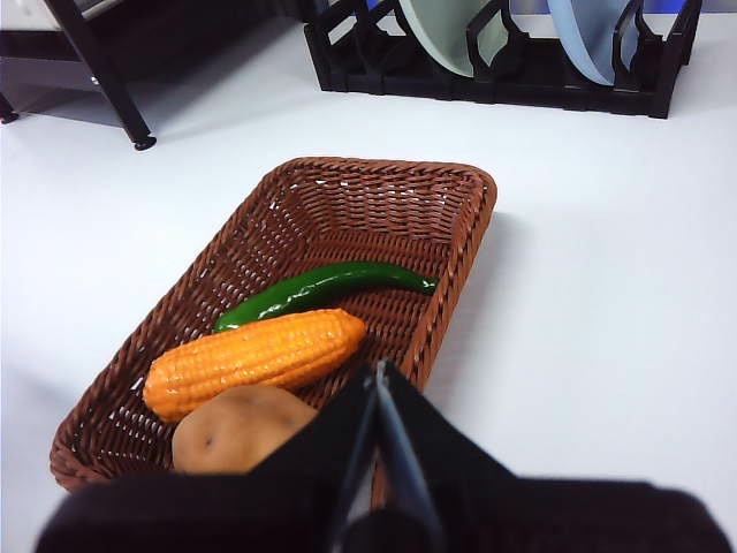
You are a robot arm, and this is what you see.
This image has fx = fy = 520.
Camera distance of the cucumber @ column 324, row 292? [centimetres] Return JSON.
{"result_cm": 36.6}
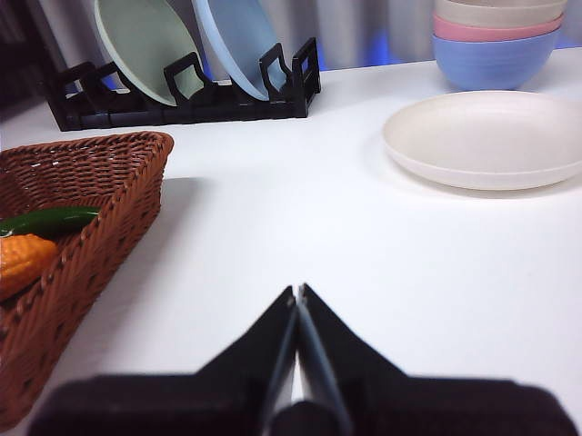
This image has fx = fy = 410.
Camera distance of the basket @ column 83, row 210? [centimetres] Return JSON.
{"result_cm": 35.4}
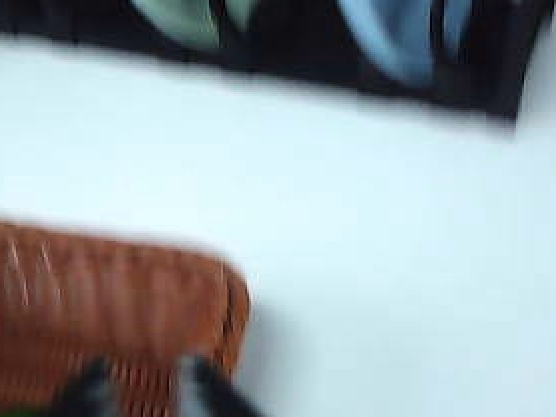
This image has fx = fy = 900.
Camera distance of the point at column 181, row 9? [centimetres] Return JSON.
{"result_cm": 57.6}
